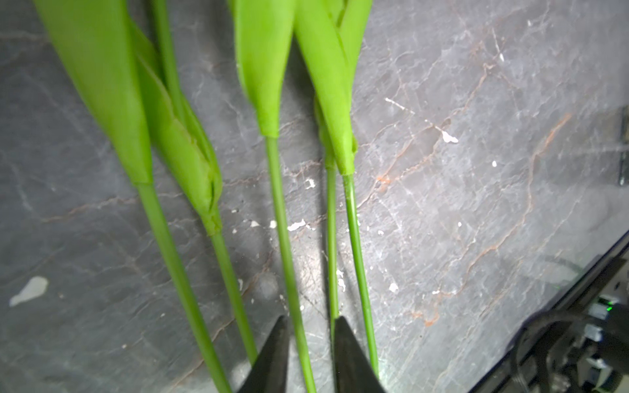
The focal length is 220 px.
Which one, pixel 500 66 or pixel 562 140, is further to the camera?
pixel 562 140

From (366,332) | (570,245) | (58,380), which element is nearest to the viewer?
(58,380)

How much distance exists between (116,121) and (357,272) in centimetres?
12.0

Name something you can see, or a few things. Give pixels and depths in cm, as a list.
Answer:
- tulip stems (282,221): 10.7 cm

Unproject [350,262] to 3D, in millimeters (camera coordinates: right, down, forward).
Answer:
(22, 35, 128)

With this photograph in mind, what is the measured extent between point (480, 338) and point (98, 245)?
0.256m

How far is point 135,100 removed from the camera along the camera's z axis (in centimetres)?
7.2

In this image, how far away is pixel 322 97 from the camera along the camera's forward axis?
3.60 inches

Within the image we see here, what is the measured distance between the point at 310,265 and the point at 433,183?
3.94 inches

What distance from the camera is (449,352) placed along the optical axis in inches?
6.53

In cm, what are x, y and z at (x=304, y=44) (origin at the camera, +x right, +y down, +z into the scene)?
(-0.3, -5.6, 8.5)

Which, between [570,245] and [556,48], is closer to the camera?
[556,48]

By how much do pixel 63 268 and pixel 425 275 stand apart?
18.6 centimetres

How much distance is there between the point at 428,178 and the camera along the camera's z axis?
0.489ft

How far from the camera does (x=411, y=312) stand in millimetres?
149

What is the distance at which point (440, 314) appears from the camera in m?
0.160

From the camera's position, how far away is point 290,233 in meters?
0.113

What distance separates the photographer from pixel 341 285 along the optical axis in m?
0.126
